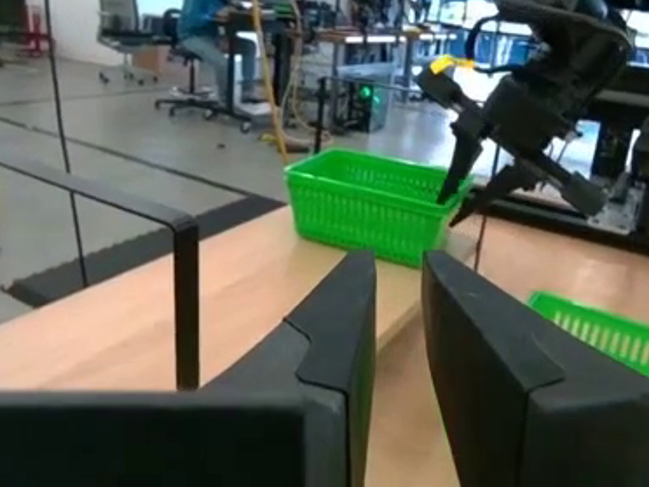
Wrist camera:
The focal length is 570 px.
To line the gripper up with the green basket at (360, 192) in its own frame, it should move 0.2 in left and 4.9 in down.
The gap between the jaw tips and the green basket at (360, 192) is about 15.1 in.
